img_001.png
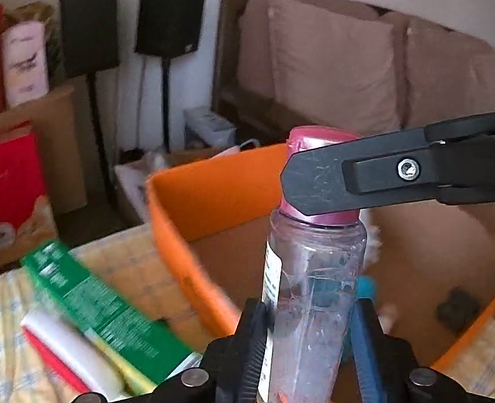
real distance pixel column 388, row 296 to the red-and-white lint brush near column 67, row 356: 29.8cm
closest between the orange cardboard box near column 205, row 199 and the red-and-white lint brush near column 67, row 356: the red-and-white lint brush
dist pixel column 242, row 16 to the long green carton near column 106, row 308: 104.8cm
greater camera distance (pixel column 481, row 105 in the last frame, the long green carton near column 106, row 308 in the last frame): pixel column 481, row 105 in the last frame
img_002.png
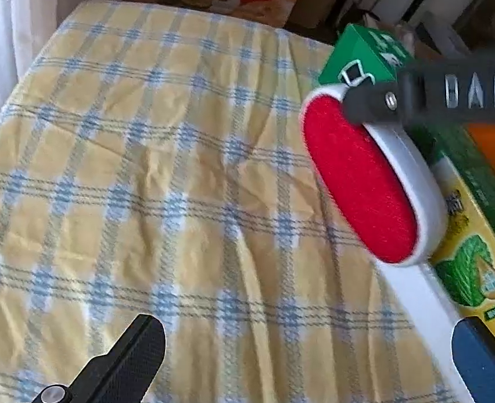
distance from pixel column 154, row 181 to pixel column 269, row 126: 8.1cm
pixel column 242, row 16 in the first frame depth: 104.8cm
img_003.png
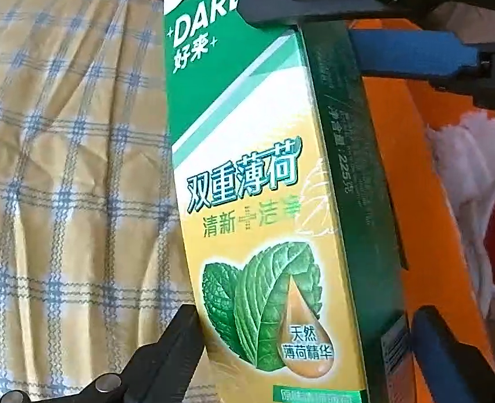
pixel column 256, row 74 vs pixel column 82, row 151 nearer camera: pixel column 256, row 74
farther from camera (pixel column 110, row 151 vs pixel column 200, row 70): pixel column 110, row 151
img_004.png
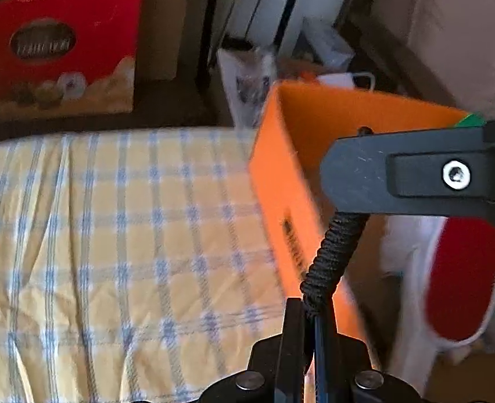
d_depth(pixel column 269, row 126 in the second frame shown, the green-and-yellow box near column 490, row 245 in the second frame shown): 6.9cm
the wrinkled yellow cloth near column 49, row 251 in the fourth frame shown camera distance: 23.0cm
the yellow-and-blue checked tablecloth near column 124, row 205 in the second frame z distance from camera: 16.3cm
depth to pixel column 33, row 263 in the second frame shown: 13.7cm
